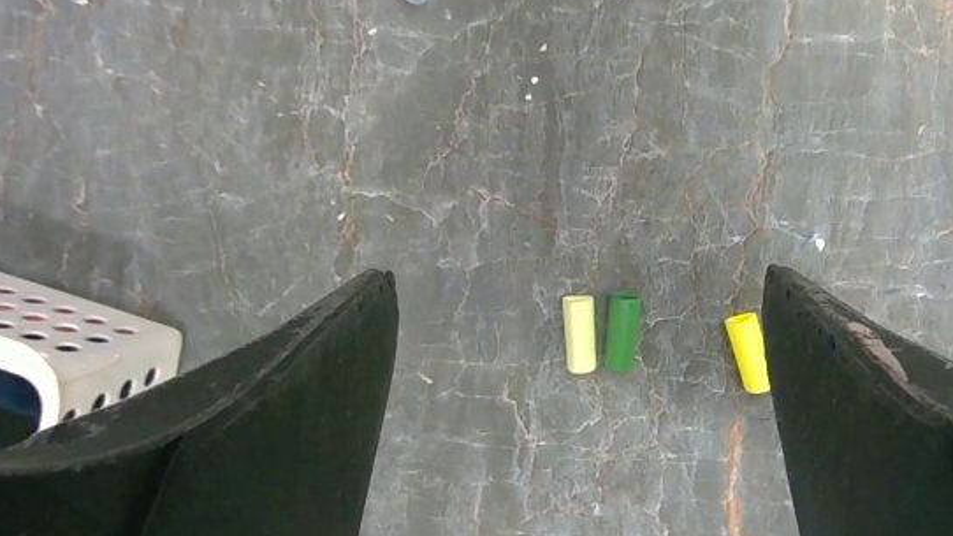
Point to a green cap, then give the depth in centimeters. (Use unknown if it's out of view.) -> <626, 333>, 30 cm
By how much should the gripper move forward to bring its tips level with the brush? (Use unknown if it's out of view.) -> unknown
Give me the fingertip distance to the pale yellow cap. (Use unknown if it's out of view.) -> The fingertips are 17 cm from the pale yellow cap.
